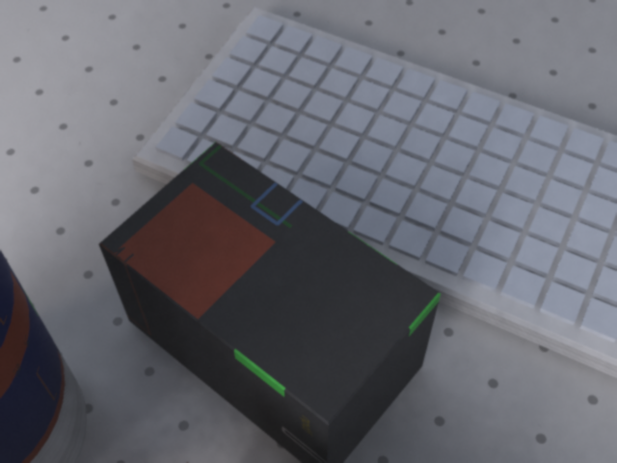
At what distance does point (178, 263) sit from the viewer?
339 mm

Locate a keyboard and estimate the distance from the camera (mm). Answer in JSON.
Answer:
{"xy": [420, 175], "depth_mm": 430}

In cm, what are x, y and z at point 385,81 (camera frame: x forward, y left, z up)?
(46.4, -4.2, 8.2)

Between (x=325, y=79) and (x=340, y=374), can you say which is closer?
(x=340, y=374)

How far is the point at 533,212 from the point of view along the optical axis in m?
0.419

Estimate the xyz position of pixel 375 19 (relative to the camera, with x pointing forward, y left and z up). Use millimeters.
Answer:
(515, -41, 129)

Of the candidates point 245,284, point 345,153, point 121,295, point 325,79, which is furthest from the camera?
point 325,79

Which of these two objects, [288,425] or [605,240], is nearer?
[288,425]

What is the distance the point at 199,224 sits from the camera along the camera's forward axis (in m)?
0.349

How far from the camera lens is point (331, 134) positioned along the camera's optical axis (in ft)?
1.455

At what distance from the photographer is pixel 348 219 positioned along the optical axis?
41.4 centimetres

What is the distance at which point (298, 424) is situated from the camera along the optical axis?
12.89 inches

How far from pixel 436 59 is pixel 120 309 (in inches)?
9.21

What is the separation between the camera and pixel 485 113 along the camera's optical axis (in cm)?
45.1

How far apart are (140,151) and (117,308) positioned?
0.086m

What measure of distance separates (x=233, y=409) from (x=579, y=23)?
1.036 feet

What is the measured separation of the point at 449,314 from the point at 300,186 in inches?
3.84

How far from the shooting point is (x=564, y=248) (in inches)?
16.03
